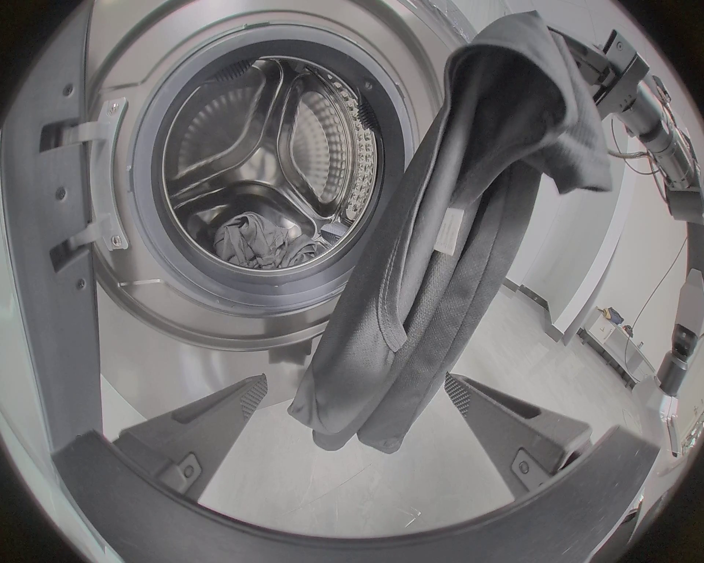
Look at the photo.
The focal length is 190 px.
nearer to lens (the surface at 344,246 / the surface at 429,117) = surface at 429,117
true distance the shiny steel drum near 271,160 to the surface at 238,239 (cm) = 21.3
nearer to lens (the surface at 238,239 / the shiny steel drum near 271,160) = surface at 238,239
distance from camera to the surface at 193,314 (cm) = 17.9
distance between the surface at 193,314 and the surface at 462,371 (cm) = 83.7
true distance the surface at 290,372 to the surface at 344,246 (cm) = 25.9
